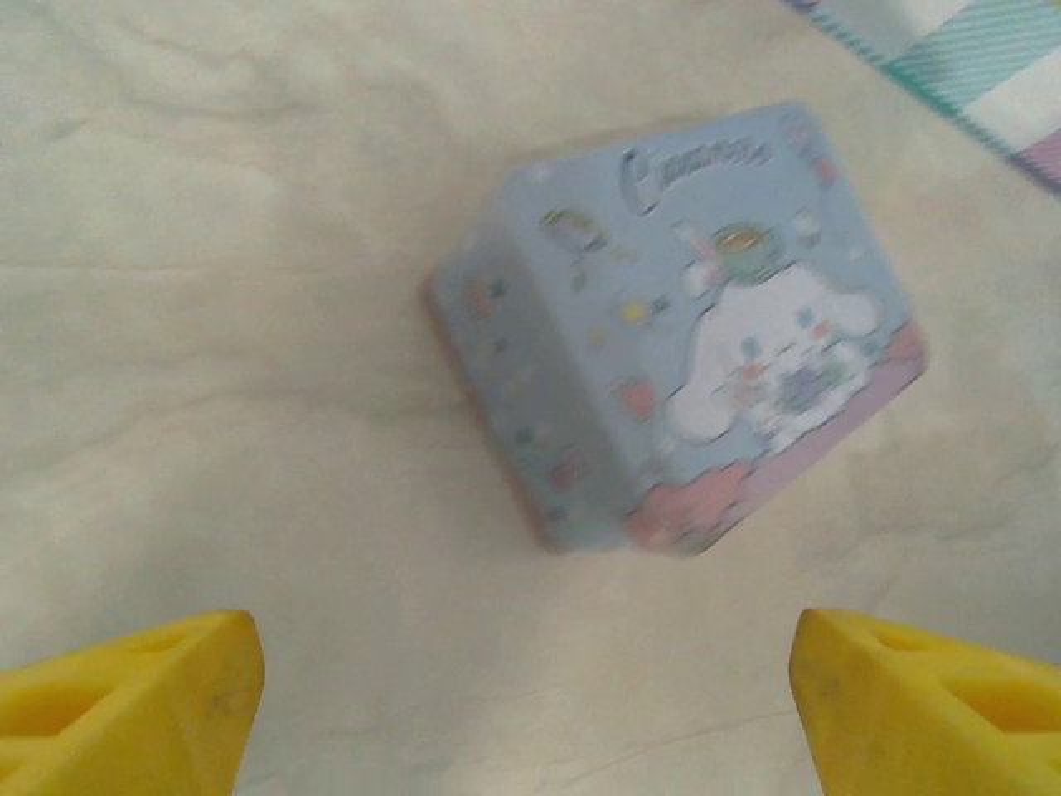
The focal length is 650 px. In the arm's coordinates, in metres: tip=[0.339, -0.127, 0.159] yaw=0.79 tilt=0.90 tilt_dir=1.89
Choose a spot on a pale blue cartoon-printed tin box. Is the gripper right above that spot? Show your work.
Pale blue cartoon-printed tin box: at (672, 310)
Where the gripper would land: (308, 630)
Gap right in the picture ≈ 0.089 m
Gap up in the picture ≈ 0.098 m
Picture right, in the arm's axes = (cos(yaw), sin(yaw)) = (cos(0.79), sin(0.79)) = (0.704, 0.710)
Picture up, in the arm's axes = (-sin(yaw), cos(yaw)) = (-0.710, 0.704)
Move = gap right · picture right + gap up · picture up = 0.089 · (0.704, 0.710) + 0.098 · (-0.710, 0.704) = (-0.007, 0.132) m
New position = tip + move = (0.339, -0.127) + (-0.007, 0.132) = (0.332, 0.005) m
Length of the move = √((-0.007)² + 0.132²) = 0.132 m
Lined up (within 0.02 m)? 0.132 ≥ 0.02, so no
